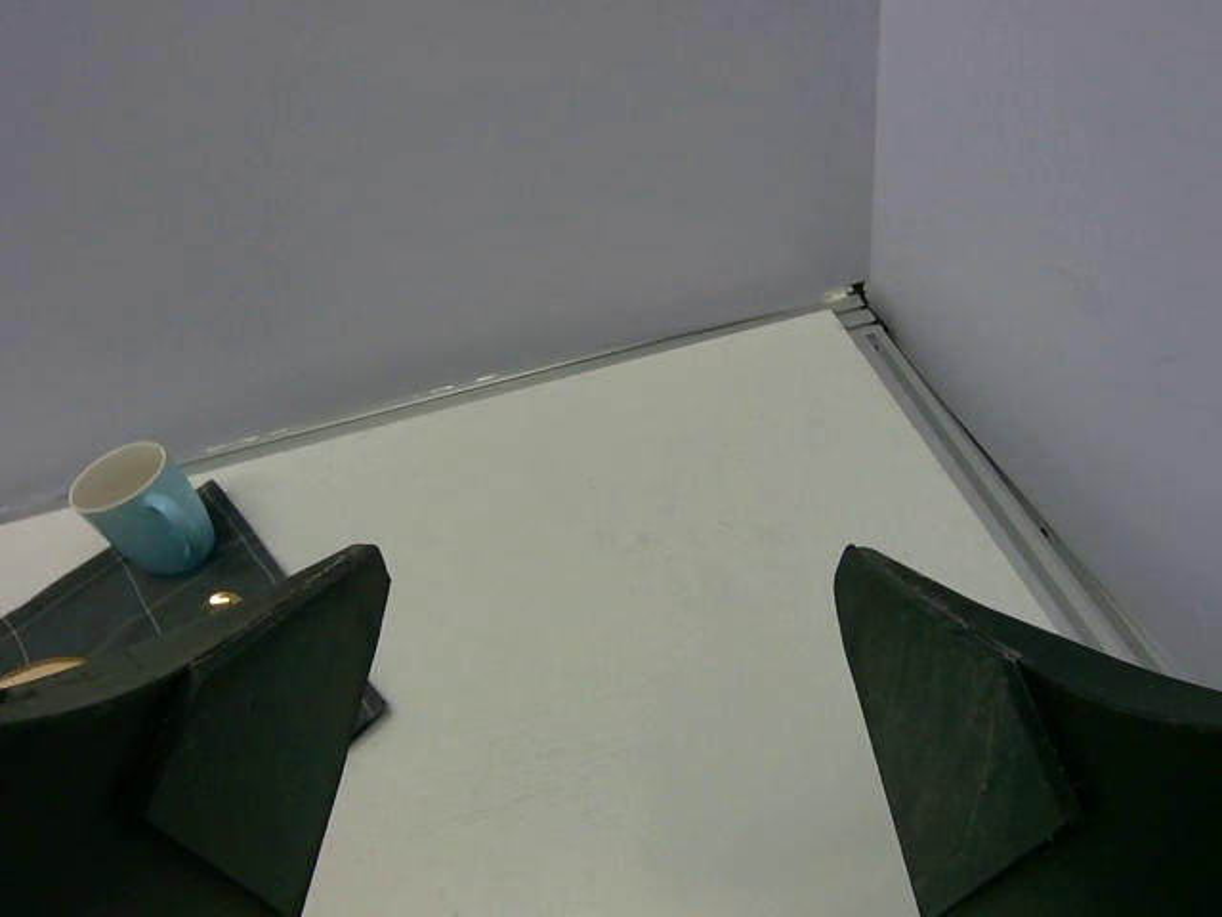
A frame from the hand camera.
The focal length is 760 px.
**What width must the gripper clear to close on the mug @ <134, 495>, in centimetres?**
8.5 centimetres

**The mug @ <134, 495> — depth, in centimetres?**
60.2 centimetres

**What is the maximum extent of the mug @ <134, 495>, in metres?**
0.121 metres

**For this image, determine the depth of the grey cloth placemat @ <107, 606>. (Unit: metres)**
0.657 metres

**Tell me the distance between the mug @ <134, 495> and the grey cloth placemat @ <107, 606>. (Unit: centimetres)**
12.9 centimetres

